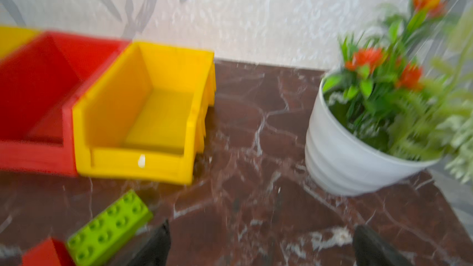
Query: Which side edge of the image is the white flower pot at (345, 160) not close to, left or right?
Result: left
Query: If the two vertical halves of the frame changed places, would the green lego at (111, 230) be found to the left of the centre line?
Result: no
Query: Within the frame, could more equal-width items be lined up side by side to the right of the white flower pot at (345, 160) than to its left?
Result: no
